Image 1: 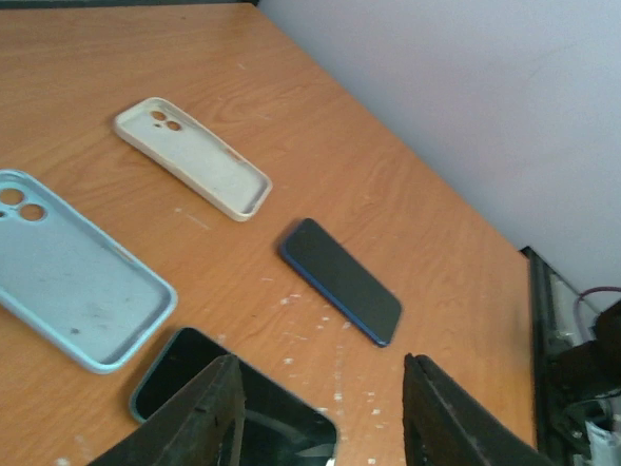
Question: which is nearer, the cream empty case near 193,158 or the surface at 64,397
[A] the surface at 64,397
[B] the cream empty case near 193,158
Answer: [A]

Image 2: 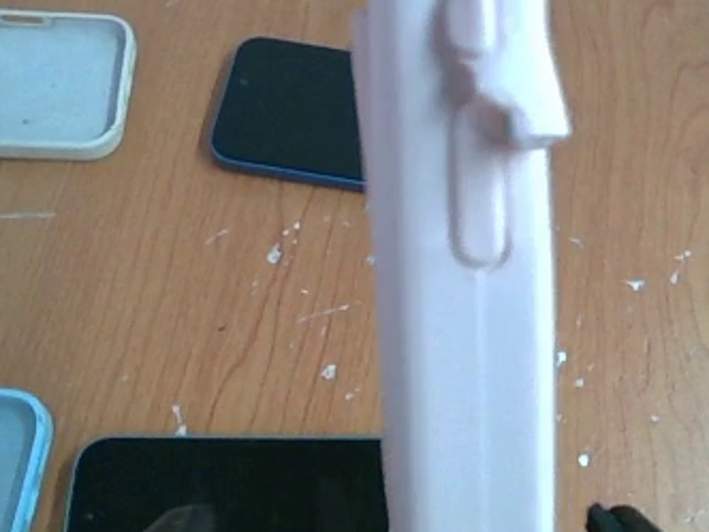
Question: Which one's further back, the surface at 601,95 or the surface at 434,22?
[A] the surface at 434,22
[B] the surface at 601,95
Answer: [B]

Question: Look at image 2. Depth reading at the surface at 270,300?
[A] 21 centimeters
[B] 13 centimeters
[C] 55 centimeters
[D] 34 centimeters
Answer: [D]

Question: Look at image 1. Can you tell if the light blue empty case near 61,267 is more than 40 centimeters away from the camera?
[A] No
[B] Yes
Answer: [A]

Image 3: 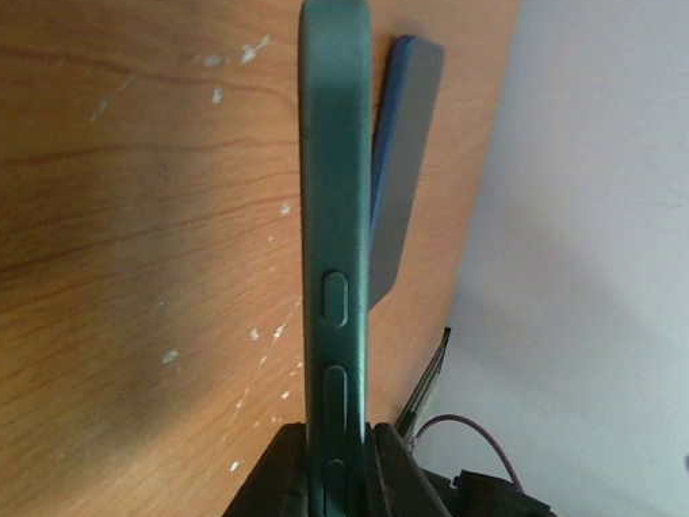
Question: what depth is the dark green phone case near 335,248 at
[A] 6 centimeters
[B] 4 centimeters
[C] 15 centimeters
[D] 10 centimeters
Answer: [A]

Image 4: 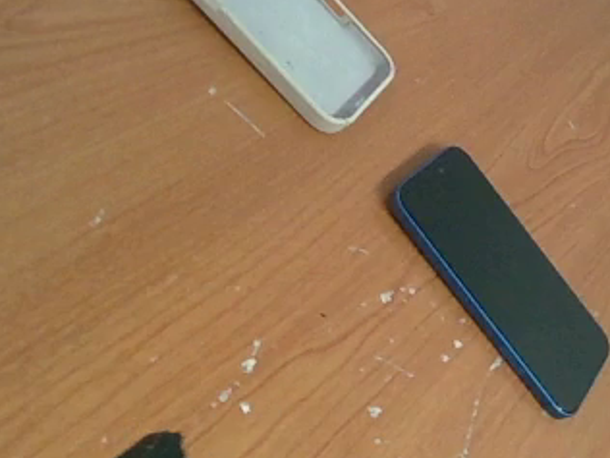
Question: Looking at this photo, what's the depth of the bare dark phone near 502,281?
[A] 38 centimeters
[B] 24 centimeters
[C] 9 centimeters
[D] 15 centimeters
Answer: [A]

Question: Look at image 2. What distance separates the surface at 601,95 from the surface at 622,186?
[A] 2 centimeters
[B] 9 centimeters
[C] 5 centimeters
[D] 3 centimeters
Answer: [C]

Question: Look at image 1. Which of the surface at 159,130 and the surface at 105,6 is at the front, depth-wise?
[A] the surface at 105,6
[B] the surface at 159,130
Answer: [B]

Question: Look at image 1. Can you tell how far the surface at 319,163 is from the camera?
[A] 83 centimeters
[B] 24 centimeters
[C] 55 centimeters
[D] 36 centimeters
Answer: [C]

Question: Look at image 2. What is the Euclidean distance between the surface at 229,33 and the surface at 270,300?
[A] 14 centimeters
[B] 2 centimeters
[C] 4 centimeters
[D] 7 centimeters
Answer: [A]

